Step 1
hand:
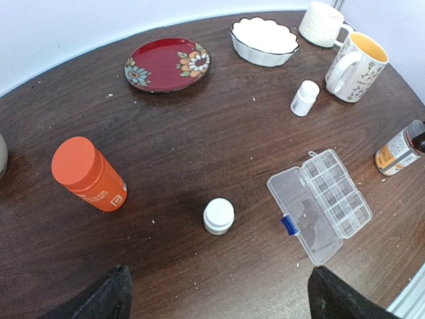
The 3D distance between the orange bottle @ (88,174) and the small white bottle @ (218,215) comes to 13.3 cm.
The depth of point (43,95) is 34.8 cm.
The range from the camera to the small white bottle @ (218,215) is 22.2 cm.
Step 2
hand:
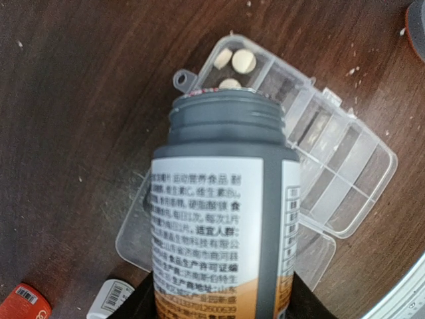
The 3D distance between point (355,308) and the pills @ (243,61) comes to 25.8 cm.
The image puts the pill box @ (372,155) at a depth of 12.6 cm.
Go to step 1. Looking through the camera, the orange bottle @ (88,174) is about 18.3 cm away.
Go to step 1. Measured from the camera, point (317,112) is 36.7 cm away.
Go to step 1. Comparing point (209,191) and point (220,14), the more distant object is point (220,14).
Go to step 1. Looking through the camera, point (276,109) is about 36.1 cm away.
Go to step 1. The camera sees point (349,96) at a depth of 36.6 cm.
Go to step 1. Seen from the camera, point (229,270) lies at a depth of 25.4 cm.
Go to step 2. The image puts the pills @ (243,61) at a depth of 10.6 cm.
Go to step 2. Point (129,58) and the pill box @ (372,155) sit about 16.3 cm from each other.
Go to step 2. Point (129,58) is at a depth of 11.0 cm.
